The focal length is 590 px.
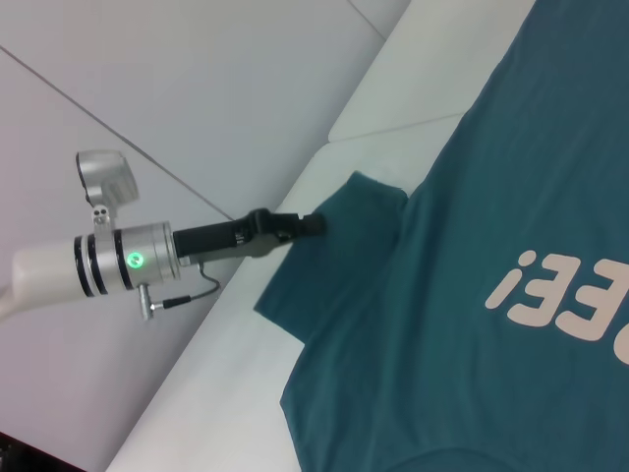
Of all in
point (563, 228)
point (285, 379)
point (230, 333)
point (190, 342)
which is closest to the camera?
point (563, 228)

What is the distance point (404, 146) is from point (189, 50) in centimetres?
36.0

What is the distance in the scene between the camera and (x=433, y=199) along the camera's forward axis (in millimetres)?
546

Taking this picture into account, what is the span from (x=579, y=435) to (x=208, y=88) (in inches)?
27.34

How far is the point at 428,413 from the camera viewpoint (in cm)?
41.4

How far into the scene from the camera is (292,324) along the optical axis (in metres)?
0.641

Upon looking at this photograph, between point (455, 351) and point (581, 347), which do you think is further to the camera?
point (455, 351)

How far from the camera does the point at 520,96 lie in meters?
0.556

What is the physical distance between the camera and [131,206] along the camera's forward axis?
32.89 inches

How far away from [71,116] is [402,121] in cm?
43.4

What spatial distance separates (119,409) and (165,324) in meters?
0.135

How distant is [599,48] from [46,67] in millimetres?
648

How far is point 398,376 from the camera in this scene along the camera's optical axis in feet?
1.503

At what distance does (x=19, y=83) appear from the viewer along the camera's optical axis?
764 millimetres

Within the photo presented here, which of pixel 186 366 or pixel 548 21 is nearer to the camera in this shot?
pixel 548 21

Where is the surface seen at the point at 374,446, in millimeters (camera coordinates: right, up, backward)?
(40, -152, -435)

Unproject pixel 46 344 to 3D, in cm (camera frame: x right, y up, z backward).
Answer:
(-37.1, -14.4, -81.5)

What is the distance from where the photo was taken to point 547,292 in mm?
395

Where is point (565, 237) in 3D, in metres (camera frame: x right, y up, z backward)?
(0.168, 0.001, -0.411)

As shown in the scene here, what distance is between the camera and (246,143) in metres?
0.891

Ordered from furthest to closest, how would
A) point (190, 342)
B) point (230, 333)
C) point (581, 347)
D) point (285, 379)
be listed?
point (190, 342), point (230, 333), point (285, 379), point (581, 347)

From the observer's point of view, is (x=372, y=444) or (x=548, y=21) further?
(x=548, y=21)

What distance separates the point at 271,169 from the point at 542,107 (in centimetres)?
47.3
